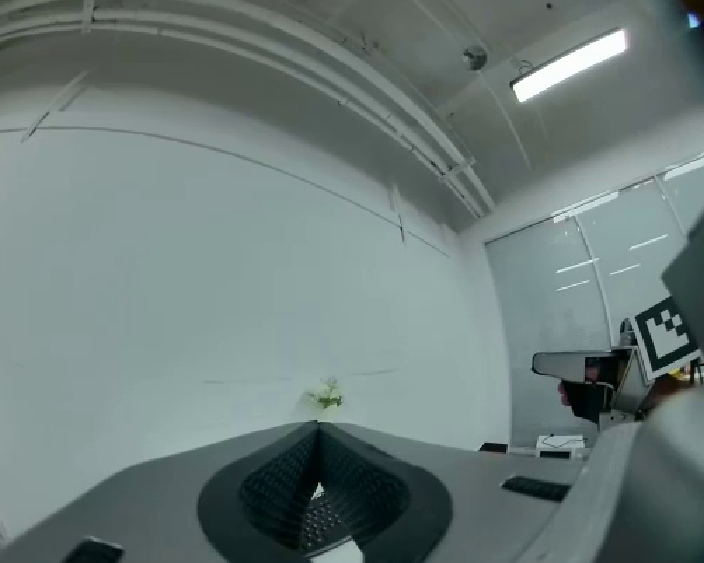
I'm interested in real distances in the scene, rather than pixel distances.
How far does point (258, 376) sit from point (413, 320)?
3.682ft

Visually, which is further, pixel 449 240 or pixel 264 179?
pixel 449 240

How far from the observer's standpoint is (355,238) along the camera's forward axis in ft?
4.503

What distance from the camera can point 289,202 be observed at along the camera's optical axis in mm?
1121

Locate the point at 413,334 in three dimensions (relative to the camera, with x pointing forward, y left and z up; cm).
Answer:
(144.7, -43.5, -36.1)

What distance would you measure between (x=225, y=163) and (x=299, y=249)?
621 millimetres

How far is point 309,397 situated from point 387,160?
2429mm

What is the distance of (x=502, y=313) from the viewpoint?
224.7 cm

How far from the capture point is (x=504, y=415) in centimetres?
190.2

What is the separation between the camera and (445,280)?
209.1cm

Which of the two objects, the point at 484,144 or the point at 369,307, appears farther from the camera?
the point at 484,144

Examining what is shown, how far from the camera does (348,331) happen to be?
1077 mm

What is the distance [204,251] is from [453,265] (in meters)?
2.433

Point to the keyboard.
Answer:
(316, 517)

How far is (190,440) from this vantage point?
18.18 inches

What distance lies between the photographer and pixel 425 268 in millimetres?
1884

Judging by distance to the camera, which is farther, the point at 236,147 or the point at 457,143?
the point at 457,143

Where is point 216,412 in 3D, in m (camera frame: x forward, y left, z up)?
(0.559, 0.469, -0.456)
